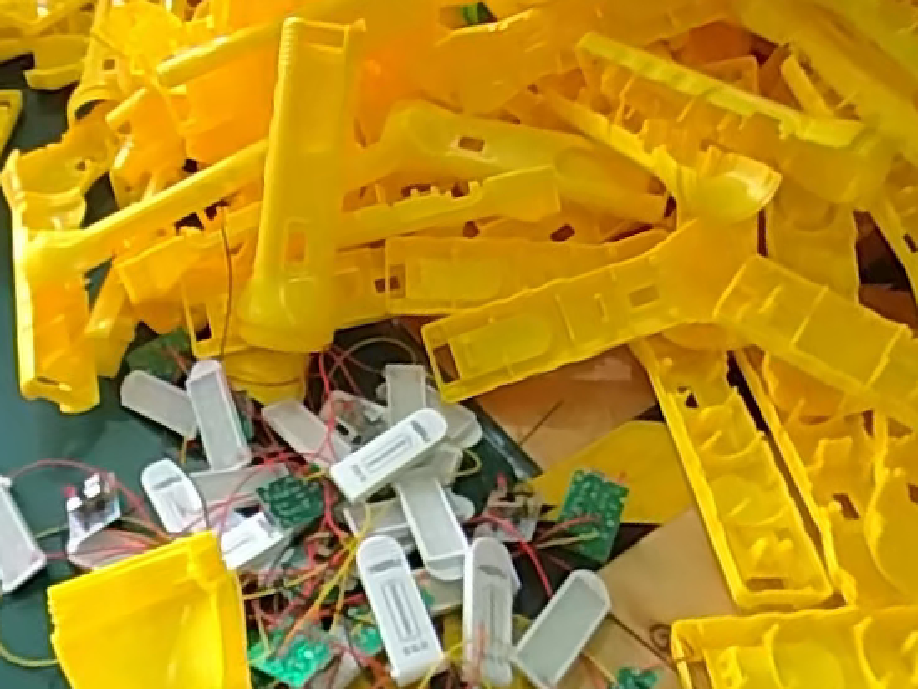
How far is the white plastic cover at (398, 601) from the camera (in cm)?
38.6
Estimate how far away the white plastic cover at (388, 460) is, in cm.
44.4
